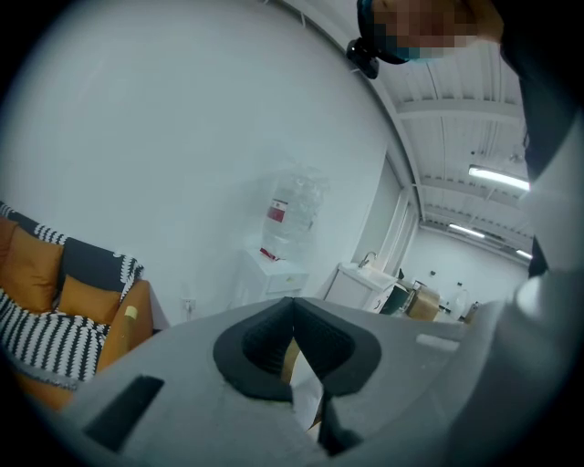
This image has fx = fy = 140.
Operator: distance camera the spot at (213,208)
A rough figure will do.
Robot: 662mm
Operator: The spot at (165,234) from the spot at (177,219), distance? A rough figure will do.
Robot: 105mm
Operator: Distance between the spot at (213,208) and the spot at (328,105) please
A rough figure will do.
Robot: 1118mm
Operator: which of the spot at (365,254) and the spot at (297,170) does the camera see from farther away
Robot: the spot at (365,254)
